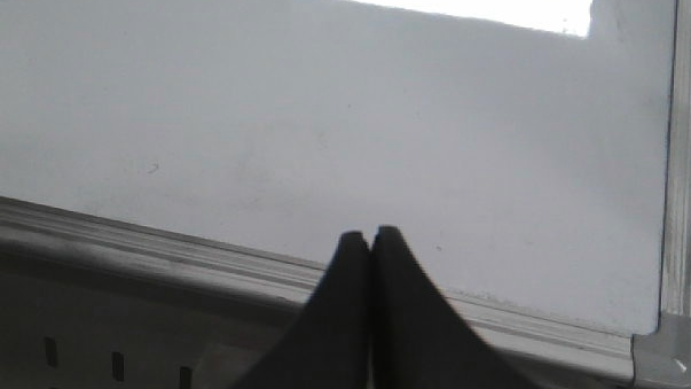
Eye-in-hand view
### How far forward along the tool axis does the whiteboard located at (x=343, y=109) sit relative to the gripper's fingertips?
[a] 65 millimeters [b] 30 millimeters [c] 14 millimeters [d] 143 millimeters
d

### Tell me the sideways distance I'd have to cover to line up with the whiteboard located at (x=343, y=109).
Left 11 millimeters.

